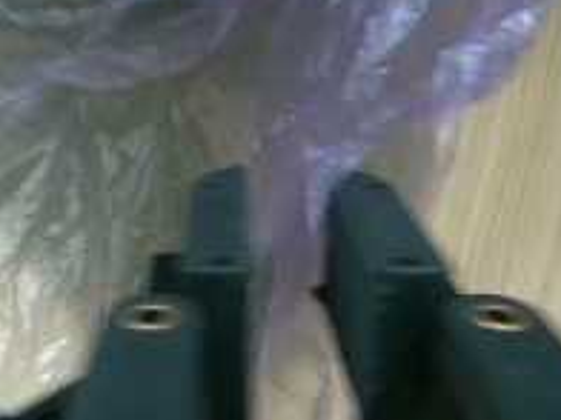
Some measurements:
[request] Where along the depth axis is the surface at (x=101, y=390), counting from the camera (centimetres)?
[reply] About 6.3cm.
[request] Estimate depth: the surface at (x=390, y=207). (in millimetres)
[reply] 100mm from the camera.
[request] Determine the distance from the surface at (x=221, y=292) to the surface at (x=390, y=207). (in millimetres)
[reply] Approximately 33mm.
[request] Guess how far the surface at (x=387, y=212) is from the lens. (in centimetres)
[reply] Its depth is about 9.7cm.
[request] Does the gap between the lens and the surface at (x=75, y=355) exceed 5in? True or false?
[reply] true
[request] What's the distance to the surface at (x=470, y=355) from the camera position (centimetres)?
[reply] Roughly 6.9cm.
